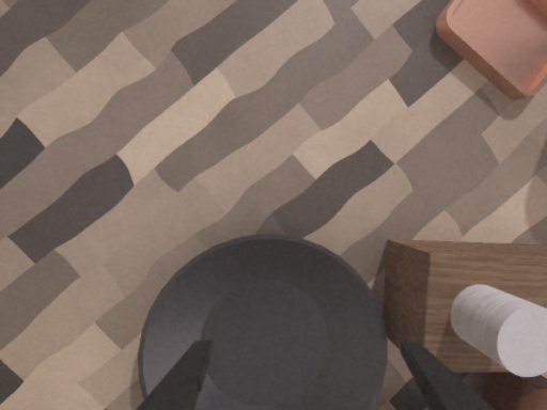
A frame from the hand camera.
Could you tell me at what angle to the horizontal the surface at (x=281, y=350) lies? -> About 0°
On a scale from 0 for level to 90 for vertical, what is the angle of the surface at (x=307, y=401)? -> About 27°
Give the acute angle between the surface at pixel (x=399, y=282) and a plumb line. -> About 0°
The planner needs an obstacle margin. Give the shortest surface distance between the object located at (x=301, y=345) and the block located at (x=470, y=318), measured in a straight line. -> About 7 mm
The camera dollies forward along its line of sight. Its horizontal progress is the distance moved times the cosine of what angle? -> About 84°
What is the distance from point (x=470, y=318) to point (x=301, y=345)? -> About 108 mm
